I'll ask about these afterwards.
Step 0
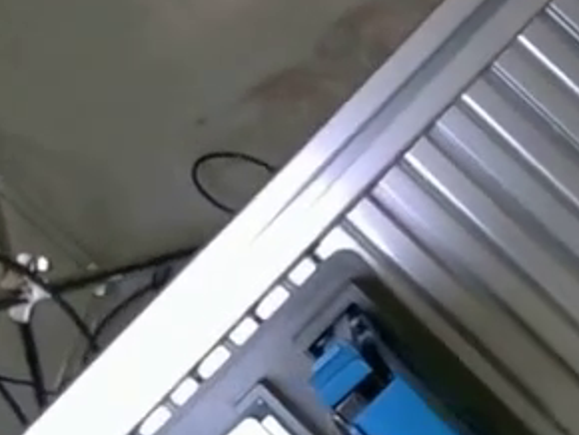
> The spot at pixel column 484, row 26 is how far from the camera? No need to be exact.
38 cm
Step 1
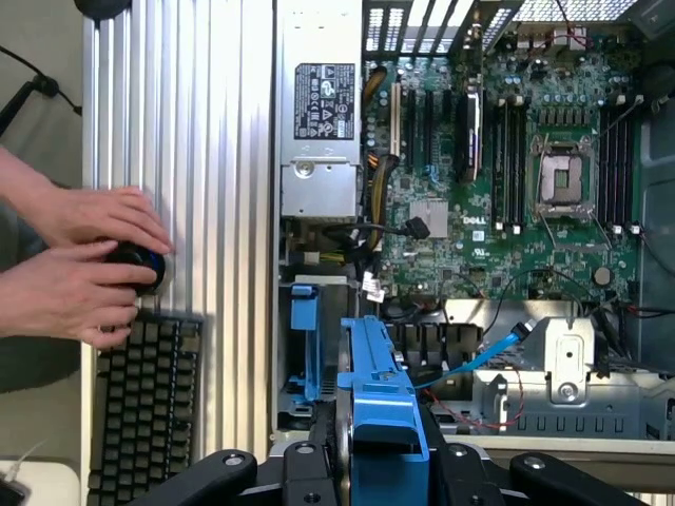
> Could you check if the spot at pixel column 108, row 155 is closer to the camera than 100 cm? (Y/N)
Y
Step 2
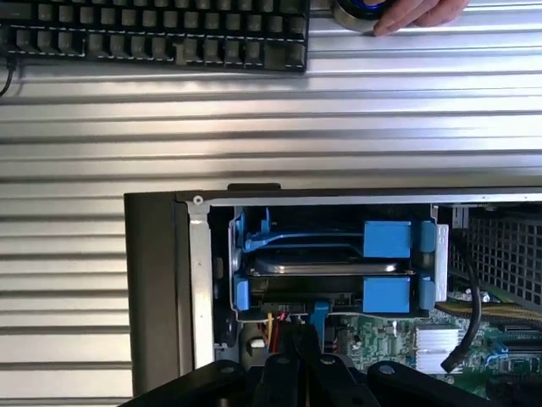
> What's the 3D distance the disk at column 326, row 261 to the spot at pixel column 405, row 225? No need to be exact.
5 cm
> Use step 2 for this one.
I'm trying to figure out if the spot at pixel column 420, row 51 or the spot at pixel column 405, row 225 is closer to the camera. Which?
The spot at pixel column 405, row 225
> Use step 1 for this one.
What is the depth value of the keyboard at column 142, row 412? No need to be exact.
49 cm
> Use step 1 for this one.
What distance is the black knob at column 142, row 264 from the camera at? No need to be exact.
47 cm
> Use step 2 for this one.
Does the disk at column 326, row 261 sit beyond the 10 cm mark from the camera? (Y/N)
Y
